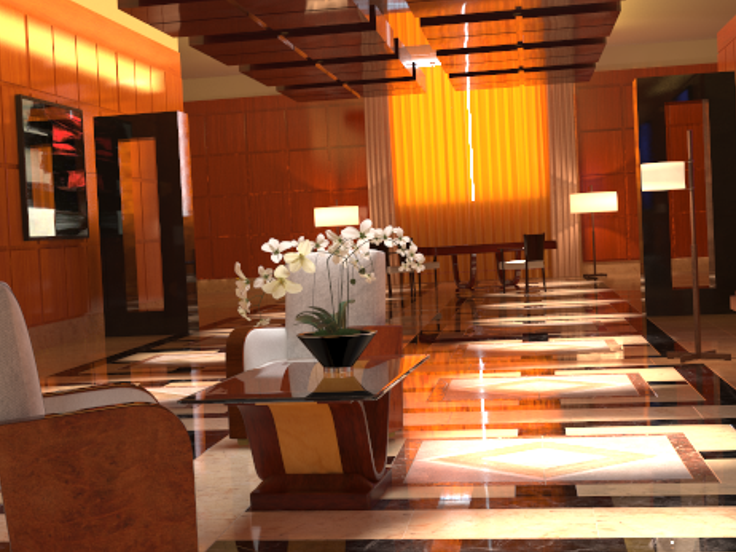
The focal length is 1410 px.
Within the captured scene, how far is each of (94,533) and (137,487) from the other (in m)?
0.18

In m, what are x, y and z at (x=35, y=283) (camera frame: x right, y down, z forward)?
(-3.37, 0.07, 14.09)

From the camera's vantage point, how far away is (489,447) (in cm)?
682

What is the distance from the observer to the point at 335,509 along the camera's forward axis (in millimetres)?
5421

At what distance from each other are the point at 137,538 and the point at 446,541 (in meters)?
1.25

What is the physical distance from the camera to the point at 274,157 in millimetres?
27219

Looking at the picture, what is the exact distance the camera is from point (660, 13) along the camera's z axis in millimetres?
22539

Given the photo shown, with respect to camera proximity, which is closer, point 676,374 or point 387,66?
point 676,374

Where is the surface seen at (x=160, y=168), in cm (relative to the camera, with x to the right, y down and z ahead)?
(-232, -120, 1566)

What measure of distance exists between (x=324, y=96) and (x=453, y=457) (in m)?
17.1

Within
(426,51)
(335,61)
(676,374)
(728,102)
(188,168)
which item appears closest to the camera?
(676,374)

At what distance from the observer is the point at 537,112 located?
26.5 meters

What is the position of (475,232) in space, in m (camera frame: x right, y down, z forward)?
(1.99, -0.82, 26.79)

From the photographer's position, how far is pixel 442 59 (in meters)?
19.1

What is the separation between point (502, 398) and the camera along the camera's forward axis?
8720mm

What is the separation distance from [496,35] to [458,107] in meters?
9.71

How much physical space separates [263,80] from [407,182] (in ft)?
23.2

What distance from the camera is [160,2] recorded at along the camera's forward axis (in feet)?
43.4

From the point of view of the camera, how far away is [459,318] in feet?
53.5

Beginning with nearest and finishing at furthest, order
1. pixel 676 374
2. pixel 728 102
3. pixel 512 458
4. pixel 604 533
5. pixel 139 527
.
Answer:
1. pixel 139 527
2. pixel 604 533
3. pixel 512 458
4. pixel 676 374
5. pixel 728 102

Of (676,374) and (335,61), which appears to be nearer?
(676,374)

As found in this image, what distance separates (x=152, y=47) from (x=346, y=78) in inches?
121

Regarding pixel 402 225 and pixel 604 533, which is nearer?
pixel 604 533
